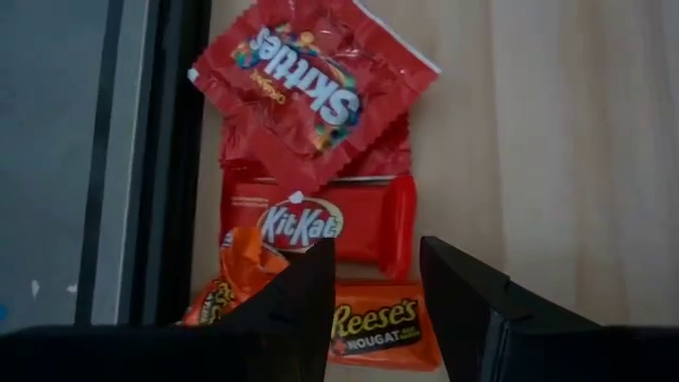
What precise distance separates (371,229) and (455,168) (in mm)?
41

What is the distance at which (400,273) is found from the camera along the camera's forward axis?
0.124 metres

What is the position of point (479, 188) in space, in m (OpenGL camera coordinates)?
(0.052, 0.002, -0.130)

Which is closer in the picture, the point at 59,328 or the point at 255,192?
the point at 59,328

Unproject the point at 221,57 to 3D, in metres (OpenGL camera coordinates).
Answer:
(-0.051, 0.057, -0.144)

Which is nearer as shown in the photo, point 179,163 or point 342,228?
point 342,228

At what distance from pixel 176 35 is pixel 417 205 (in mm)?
129

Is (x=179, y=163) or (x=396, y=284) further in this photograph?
(x=179, y=163)

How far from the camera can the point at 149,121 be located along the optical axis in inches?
5.90

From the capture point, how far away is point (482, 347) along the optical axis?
0.067 m

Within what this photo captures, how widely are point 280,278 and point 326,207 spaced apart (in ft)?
0.193

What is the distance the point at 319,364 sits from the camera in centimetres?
8.0

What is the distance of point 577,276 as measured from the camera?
0.119 m

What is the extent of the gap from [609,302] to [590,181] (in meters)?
0.042

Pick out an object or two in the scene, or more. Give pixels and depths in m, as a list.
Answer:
- red KitKat (317, 222): 0.133 m

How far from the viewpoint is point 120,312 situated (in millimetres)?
141

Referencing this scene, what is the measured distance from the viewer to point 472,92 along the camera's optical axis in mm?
135

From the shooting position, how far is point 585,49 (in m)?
0.127
